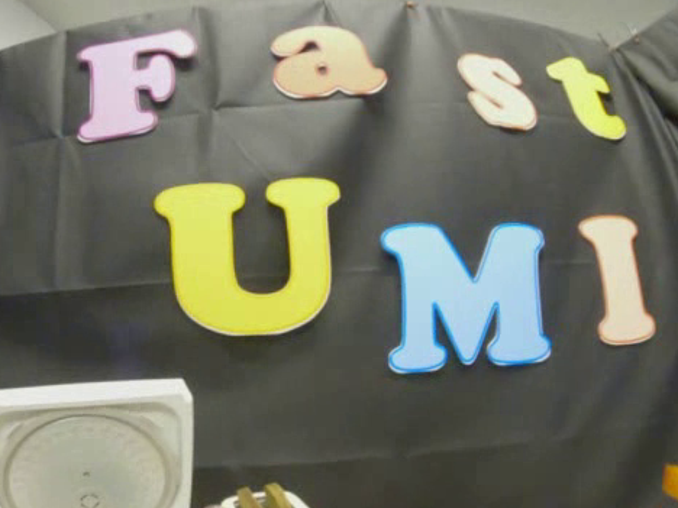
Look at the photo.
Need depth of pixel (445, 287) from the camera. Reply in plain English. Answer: The camera sees pixel (445, 287) at a depth of 93.6 centimeters.
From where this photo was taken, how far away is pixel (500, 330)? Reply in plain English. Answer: From the look of it, pixel (500, 330) is 93.6 centimeters from the camera.
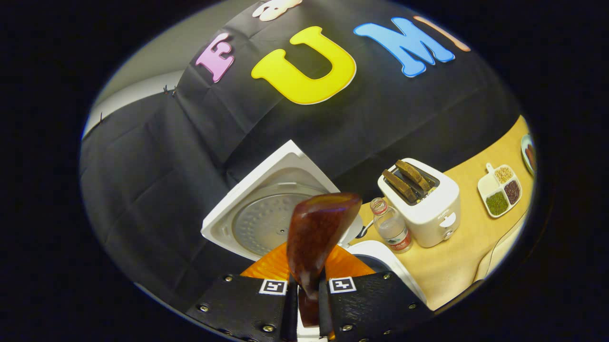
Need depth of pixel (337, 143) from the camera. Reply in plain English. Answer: The camera sees pixel (337, 143) at a depth of 50.0 centimeters.
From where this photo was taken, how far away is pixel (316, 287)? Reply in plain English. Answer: From the look of it, pixel (316, 287) is 7.4 centimeters from the camera.
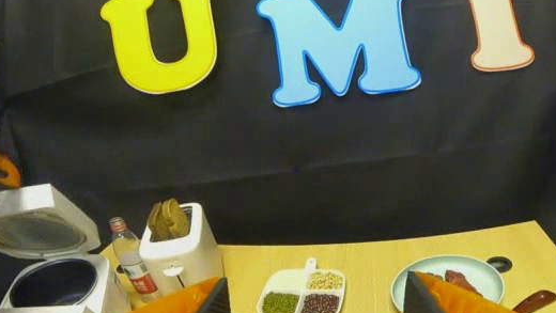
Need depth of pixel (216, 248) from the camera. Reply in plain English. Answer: The camera sees pixel (216, 248) at a depth of 71.4 centimeters.
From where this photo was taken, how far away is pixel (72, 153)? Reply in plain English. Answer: From the look of it, pixel (72, 153) is 90.3 centimeters from the camera.
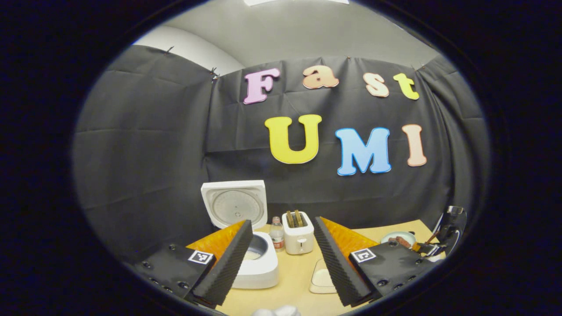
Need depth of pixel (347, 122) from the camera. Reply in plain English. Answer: The camera sees pixel (347, 122) at a depth of 78.2 centimeters.
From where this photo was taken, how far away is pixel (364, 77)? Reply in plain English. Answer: From the look of it, pixel (364, 77) is 71.4 centimeters from the camera.
